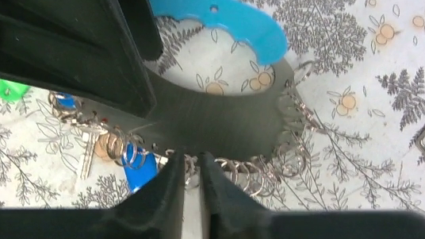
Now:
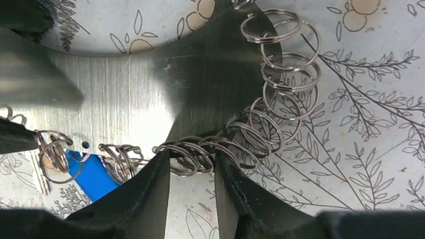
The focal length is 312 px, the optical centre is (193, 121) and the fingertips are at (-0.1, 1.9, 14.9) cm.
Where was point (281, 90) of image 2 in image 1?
[297, 139]
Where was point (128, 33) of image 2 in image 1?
[209, 77]
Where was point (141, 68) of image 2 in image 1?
[215, 105]
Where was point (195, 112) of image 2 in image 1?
[245, 142]
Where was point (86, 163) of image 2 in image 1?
[146, 159]
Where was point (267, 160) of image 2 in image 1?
[278, 184]
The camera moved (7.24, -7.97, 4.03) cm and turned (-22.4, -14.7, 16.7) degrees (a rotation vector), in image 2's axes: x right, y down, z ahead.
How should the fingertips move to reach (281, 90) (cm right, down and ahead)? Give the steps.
Match in image 1: (297, 139)
Lens distortion: small
Corrected for the turn = (297, 139) rotated by (22.4, 14.7, -16.7) degrees = (391, -45)
Shift in y = -45 - 90 = -135 px
Pixels from centre = -45 - 121 = -166 px
Depth = (focal length * move down - pixels from centre * move ahead) / shift = (312 * (-7.97) - (-166) * 4.03) / (-135) = (-2486.64 - (-668.98)) / (-135) = -1817.66 / (-135) = 13.5 cm
Right of the camera = (x - centre x) * depth / focal length = (281 - 193) * 13.5 / 312 = 3.8 cm
Down from the camera = (y - centre y) * depth / focal length = (90 - 121) * 13.5 / 312 = -1.3 cm
Offset = (right, down, depth) - fingertips = (3.8, -1.3, 13.5) - (-0.1, 1.9, 14.9) = (3.9, -3.2, -1.4) cm
Between the fingers? no
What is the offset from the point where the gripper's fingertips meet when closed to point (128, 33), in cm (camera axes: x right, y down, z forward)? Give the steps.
Match in image 1: (209, 77)
Lens distortion: small
Corrected for the turn = (209, 77) rotated by (22.4, 14.7, -16.7) degrees = (264, -83)
Shift in x = 264 - 128 = 136 px
Pixels from centre = 264 - 193 = 71 px
Depth = (focal length * move right - pixels from centre * move ahead) / shift = (312 * 7.24 - 71 * 4.03) / 136 = (2258.88 - 286.13) / 136 = 1972.75 / 136 = 14.5 cm
Right of the camera = (x - centre x) * depth / focal length = (128 - 193) * 14.5 / 312 = -3.0 cm
Down from the camera = (y - centre y) * depth / focal length = (33 - 121) * 14.5 / 312 = -4.1 cm
Offset = (right, down, depth) - fingertips = (-3.0, -4.1, 14.5) - (-0.1, 1.9, 14.9) = (-2.9, -6.0, -0.4) cm
Between the fingers? no
